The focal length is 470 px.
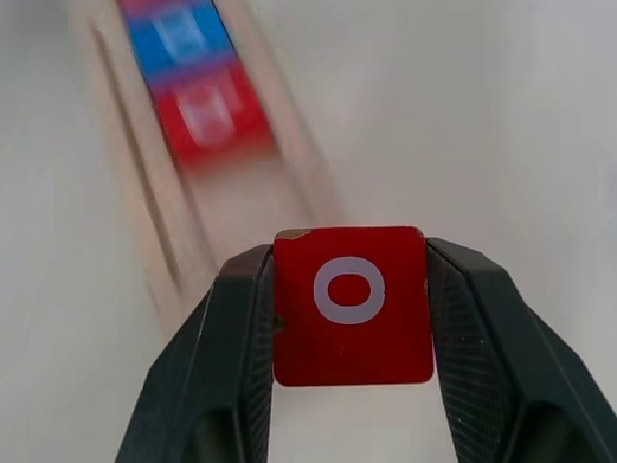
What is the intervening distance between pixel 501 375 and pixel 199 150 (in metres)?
0.121

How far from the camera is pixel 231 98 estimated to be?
0.156 metres

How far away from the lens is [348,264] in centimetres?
9.6

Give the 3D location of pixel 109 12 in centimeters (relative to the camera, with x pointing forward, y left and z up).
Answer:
(17.8, 7.6, 8.4)

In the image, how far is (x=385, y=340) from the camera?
0.096m

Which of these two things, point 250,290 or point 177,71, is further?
point 177,71

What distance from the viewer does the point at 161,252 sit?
0.152 m

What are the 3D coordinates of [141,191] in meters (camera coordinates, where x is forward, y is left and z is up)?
(0.158, 0.056, 0.014)

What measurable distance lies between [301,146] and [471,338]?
4.09 inches

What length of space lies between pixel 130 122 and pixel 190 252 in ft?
0.172

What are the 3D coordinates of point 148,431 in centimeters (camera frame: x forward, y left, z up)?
(5.9, 2.0, -2.5)

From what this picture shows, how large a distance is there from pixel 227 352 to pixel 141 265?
9.6cm

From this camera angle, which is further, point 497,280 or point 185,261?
point 185,261

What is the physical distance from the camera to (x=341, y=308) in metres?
0.096

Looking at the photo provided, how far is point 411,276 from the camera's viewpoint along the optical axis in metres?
0.096

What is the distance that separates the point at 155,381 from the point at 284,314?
3.7 centimetres

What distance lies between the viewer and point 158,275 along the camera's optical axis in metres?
0.150

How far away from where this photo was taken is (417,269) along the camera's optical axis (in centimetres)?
9.6

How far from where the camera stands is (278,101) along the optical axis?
0.160 metres

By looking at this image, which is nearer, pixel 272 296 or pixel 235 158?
pixel 272 296

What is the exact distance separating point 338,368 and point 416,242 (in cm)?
3.1
